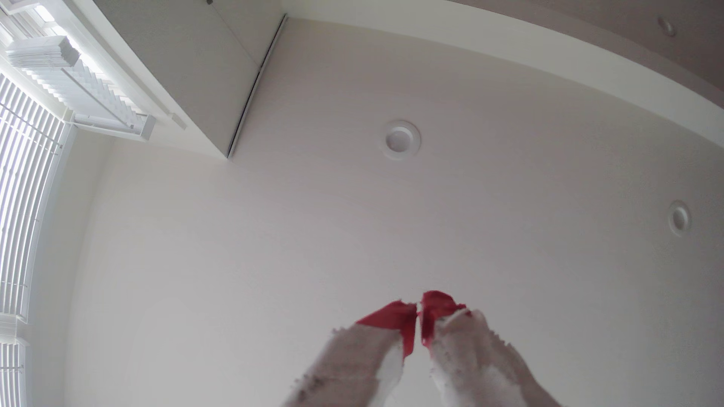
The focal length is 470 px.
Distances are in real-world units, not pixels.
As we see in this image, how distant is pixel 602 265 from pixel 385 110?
0.354 metres

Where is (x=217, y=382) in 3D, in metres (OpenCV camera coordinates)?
(-0.209, 0.219, 0.530)

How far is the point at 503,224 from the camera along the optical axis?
563 mm

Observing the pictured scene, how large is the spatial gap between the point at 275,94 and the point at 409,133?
0.192 metres

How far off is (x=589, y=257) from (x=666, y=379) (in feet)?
0.791

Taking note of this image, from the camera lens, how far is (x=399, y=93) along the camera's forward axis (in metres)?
0.601

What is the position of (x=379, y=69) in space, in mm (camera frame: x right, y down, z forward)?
(-1, -196, 610)

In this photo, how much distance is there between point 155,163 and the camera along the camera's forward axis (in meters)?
0.593

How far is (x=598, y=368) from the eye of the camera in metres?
0.520

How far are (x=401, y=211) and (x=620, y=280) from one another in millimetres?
312

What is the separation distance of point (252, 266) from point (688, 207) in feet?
2.090

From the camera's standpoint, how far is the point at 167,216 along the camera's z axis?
0.577m

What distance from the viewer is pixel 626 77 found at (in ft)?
1.840

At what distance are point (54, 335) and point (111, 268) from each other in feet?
0.598

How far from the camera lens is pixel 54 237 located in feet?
1.812

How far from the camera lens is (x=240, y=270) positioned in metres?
0.559

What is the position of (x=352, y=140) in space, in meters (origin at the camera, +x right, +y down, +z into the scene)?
(-0.036, -0.093, 0.589)

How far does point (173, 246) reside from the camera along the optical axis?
568 mm
